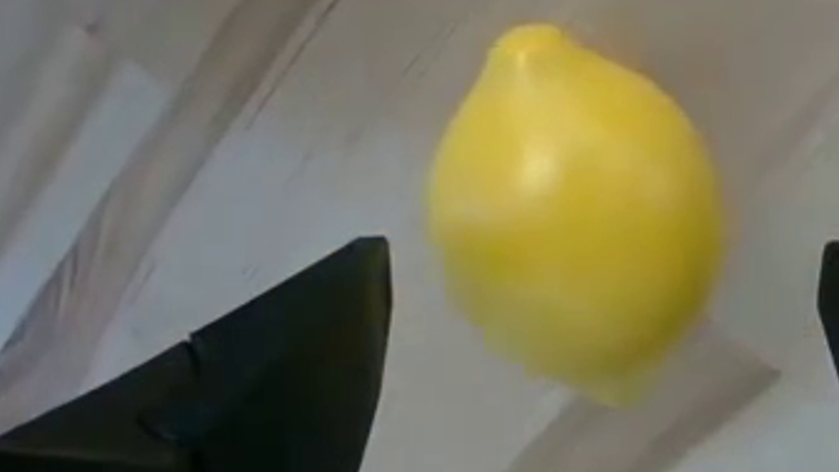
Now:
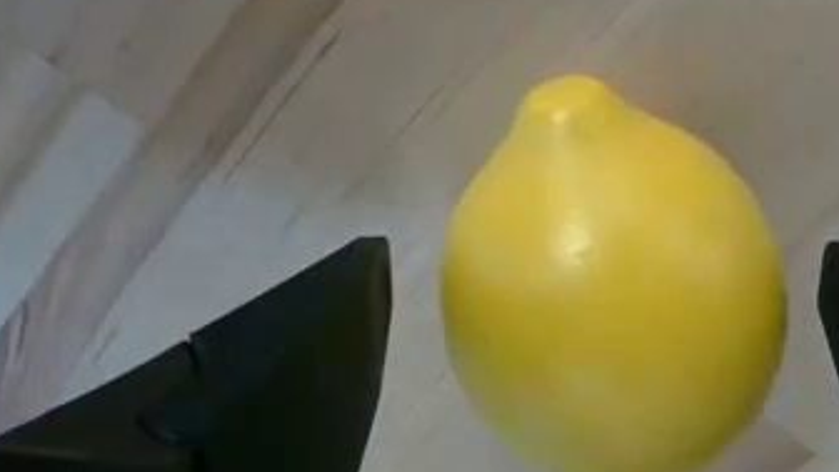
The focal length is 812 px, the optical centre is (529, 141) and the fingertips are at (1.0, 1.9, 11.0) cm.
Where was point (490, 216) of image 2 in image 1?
[462, 148]
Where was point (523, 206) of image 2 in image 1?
[491, 136]
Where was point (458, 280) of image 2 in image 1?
[439, 211]
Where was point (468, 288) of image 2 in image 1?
[448, 216]
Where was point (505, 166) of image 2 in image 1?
[477, 103]
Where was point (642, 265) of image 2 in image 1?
[598, 188]
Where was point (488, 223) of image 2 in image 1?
[460, 155]
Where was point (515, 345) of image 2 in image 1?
[491, 262]
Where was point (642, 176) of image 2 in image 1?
[595, 107]
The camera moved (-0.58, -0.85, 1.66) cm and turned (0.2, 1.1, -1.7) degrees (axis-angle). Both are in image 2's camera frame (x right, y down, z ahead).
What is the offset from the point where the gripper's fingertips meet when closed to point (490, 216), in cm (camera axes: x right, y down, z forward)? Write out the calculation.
Same point in image 1: (462, 148)
Lens distortion: small
With the camera's turn undone = (462, 148) rotated by (-0.2, -1.1, 1.7) degrees = (446, 149)
Shift in y = 149 - 216 = -67 px
Pixels from centre = 149 - 141 = 8 px
Depth = (focal length * move down - pixels from centre * move ahead) / shift = (812 * (-0.85) - 8 * 1.66) / (-67) = (-690.2 - 13.28) / (-67) = -703.48 / (-67) = 10.5 cm
Right of the camera = (x - centre x) * depth / focal length = (490 - 529) * 10.5 / 812 = -0.5 cm
Down from the camera = (y - centre y) * depth / focal length = (216 - 141) * 10.5 / 812 = 1.0 cm
From the fingertips = (right, down, depth) - fingertips = (-0.5, 1.0, 10.5) - (1.0, 1.9, 11.0) = (-1.5, -0.9, -0.5) cm
Would the fingertips close on that exact spot? maybe
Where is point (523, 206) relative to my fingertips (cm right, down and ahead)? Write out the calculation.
Same point in image 1: (491, 136)
Lens distortion: small
With the camera's turn undone = (491, 136) rotated by (-0.2, -1.1, 1.7) degrees = (475, 137)
Shift in y = 137 - 206 = -69 px
Pixels from centre = 137 - 141 = -4 px
Depth = (focal length * move down - pixels from centre * move ahead) / shift = (812 * (-0.85) - (-4) * 1.66) / (-69) = (-690.2 - (-6.64)) / (-69) = -683.56 / (-69) = 9.9 cm
Right of the camera = (x - centre x) * depth / focal length = (523 - 529) * 9.9 / 812 = -0.1 cm
Down from the camera = (y - centre y) * depth / focal length = (206 - 141) * 9.9 / 812 = 0.8 cm
From the fingertips = (right, down, depth) - fingertips = (-0.1, 0.8, 9.9) - (1.0, 1.9, 11.0) = (-1.1, -1.1, -1.1) cm
Would the fingertips close on that exact spot? maybe
